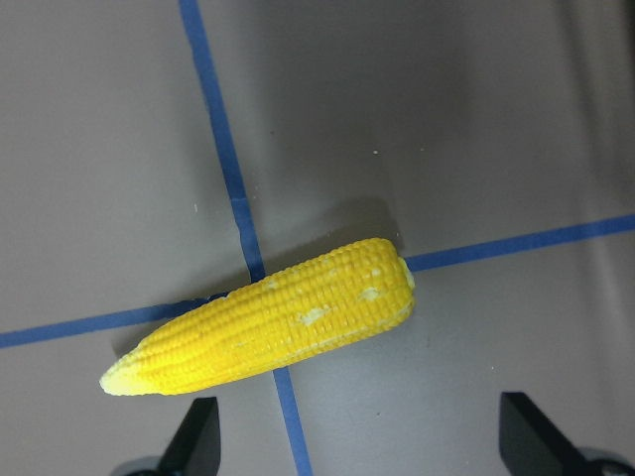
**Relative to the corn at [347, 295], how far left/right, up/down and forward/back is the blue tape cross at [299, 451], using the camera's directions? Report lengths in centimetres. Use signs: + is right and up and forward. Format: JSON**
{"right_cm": -2.8, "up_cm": -11.6, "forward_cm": 7.9}

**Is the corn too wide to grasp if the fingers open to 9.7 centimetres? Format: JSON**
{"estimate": false}

